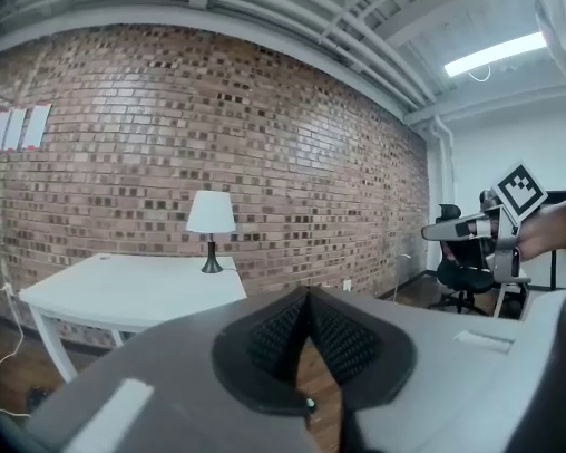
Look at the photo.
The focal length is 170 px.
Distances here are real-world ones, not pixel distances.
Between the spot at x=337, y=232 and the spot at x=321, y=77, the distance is 145.6 cm.
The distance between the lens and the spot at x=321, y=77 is 116.7 cm.
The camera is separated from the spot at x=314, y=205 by 127.2 cm.
